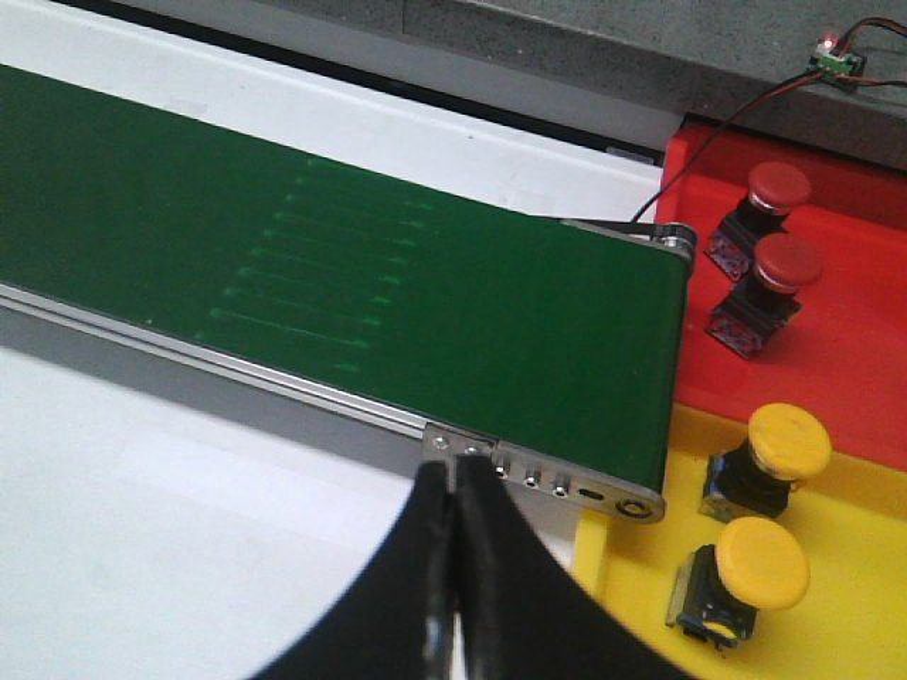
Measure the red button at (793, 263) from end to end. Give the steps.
Actual size ≈ 3.5 cm
Edges: (756, 263), (821, 263)
Size in the image = 821 - 756 = 65 px
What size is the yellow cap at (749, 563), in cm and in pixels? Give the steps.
Actual size ≈ 3.7 cm
Edges: (717, 563), (808, 563)
Size in the image = 808 - 717 = 91 px
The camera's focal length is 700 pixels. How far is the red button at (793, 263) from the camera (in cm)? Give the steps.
Depth = focal length · actual size / size in the image = 700 · 3.5 / 65 = 37.7 cm
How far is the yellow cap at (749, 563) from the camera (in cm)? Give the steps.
Depth = focal length · actual size / size in the image = 700 · 3.7 / 91 = 28.5 cm
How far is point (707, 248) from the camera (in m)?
0.49
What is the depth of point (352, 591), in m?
0.08
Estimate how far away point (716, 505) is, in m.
0.37
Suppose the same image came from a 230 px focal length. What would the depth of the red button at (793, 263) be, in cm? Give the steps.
Depth = focal length · actual size / size in the image = 230 · 3.5 / 65 = 12.4 cm
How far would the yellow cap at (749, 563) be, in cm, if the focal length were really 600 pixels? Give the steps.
Depth = focal length · actual size / size in the image = 600 · 3.7 / 91 = 24.4 cm
